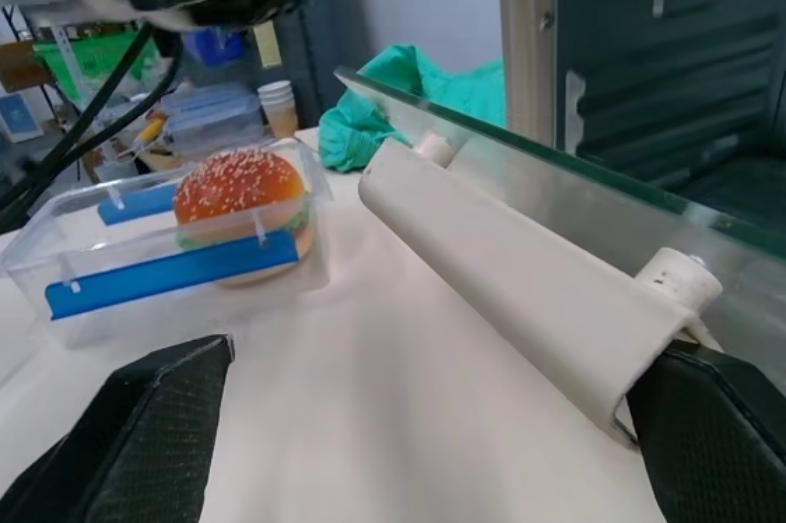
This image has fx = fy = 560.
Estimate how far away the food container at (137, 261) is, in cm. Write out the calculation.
True size ≈ 17.6 cm
Endpoints: (21, 289), (319, 219)
Apparent size = sqrt((319 - 21)^2 + (289 - 219)^2) = 306 px
Distance = focal length * true size / apparent size = 560 * 17.6 / 306 = 32.2 cm
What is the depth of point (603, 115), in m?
0.271
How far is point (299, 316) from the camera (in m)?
0.337
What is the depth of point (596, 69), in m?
0.258
